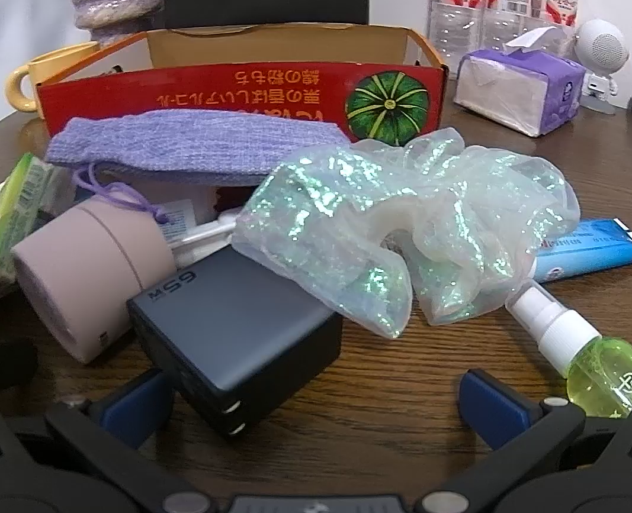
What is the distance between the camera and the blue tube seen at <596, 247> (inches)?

roughly 7.8 inches

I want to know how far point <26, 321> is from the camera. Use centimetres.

roughly 17.7 centimetres

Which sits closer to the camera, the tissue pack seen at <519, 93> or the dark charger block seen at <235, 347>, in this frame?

the dark charger block

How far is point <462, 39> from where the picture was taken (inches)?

roughly 20.3 inches

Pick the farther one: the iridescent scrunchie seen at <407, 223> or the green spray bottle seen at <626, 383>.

the iridescent scrunchie

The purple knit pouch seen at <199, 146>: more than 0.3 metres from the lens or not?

no

